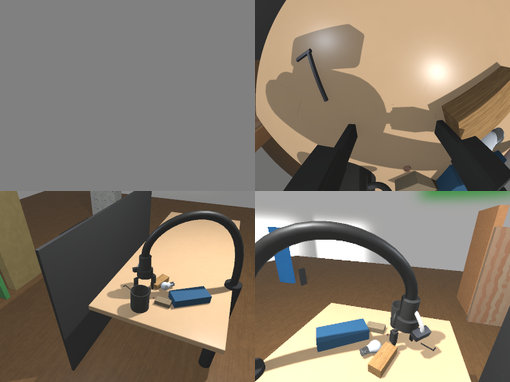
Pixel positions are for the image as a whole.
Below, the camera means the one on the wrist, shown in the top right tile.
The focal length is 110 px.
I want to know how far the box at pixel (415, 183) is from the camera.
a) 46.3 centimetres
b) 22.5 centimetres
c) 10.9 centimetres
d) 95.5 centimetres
c) 10.9 centimetres
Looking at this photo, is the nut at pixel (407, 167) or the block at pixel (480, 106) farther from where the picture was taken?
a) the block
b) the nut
b) the nut
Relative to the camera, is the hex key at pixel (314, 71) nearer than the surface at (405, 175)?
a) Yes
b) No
a) Yes
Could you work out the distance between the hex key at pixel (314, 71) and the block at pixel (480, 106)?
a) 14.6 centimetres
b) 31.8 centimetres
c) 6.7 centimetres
a) 14.6 centimetres
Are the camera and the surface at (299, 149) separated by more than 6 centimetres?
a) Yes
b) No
a) Yes
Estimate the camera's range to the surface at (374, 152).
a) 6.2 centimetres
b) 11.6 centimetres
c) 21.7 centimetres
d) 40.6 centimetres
b) 11.6 centimetres
